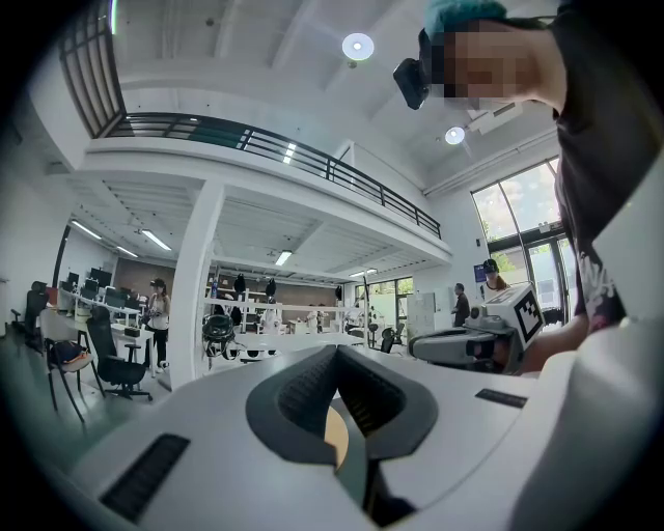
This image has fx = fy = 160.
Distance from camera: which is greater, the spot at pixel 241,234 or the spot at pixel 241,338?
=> spot at pixel 241,234
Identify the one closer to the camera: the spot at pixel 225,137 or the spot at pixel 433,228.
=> spot at pixel 225,137
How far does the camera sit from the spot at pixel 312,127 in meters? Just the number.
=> 3.45
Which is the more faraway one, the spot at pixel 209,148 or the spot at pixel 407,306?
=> spot at pixel 407,306
